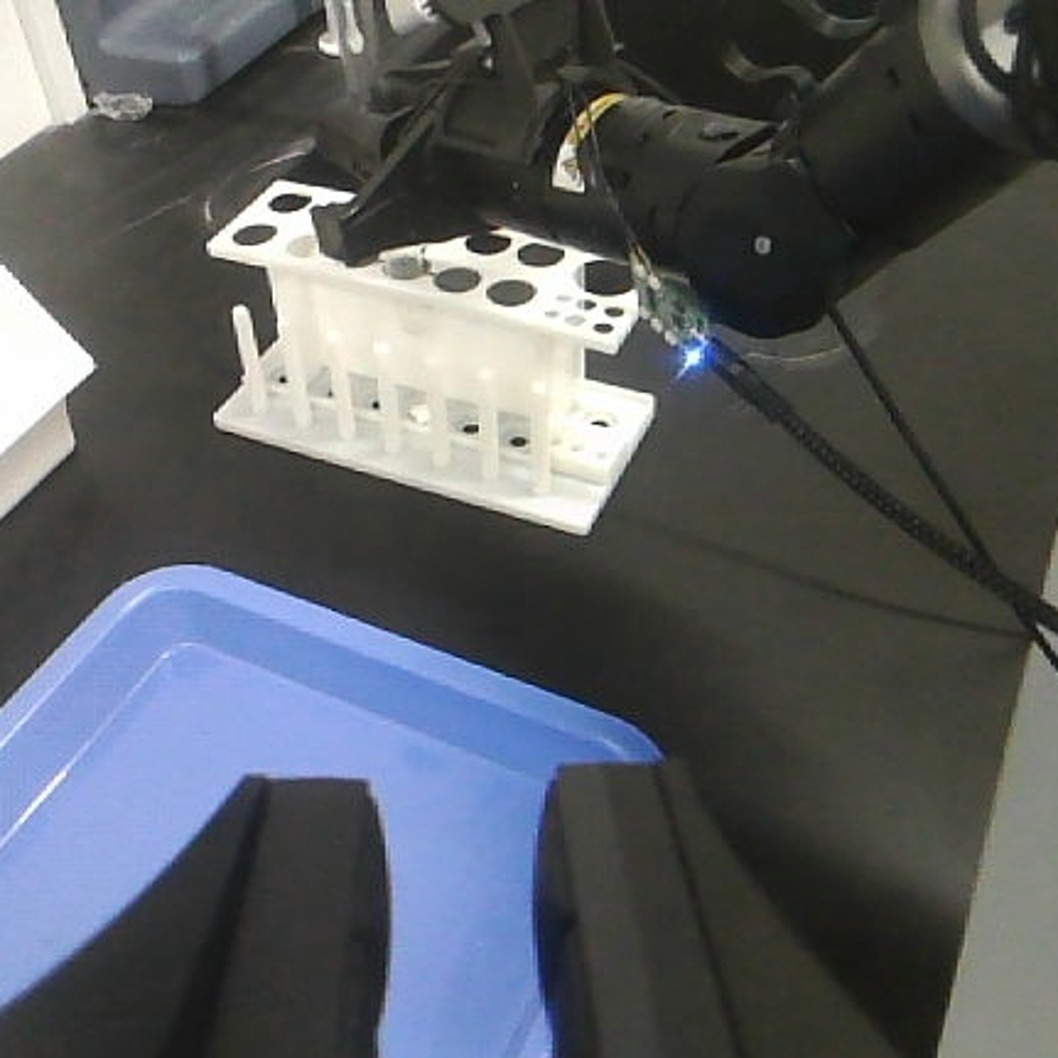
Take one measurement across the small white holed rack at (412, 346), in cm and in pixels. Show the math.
Actual span: about 20.1 cm
Edge pixels: (276, 308), (651, 413)
Apparent span = sqrt((651 - 276)^2 + (413 - 308)^2) = 389 px
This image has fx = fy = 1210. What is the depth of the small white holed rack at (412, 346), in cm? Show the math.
Depth = focal length * actual span / apparent span = 1210 * 20.1 / 389 = 62.5 cm
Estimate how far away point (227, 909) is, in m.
0.09
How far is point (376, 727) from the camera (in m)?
0.51
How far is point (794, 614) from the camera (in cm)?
53.9
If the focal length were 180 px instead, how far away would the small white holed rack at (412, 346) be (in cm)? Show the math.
Depth = focal length * actual span / apparent span = 180 * 20.1 / 389 = 9.3 cm
